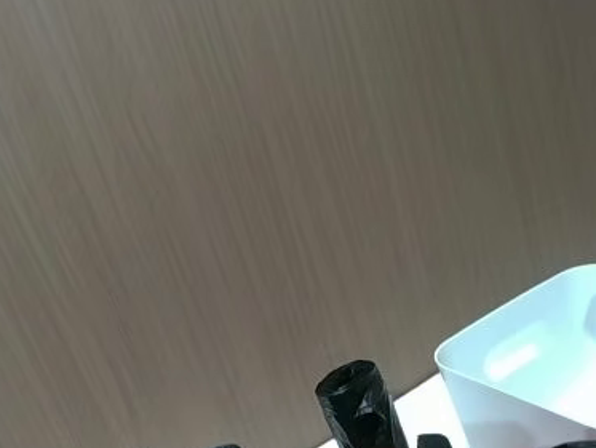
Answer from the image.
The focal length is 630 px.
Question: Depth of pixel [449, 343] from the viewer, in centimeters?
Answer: Depth: 50.1 cm.

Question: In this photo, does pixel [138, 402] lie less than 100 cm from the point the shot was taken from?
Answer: yes

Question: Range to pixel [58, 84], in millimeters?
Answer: 483 mm.

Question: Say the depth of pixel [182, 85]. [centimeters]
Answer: Somewhere near 53.0 cm.

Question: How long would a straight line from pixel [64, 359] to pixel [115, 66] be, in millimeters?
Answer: Just about 240 mm.

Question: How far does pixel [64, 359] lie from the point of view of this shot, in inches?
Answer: It's 19.6 in away.

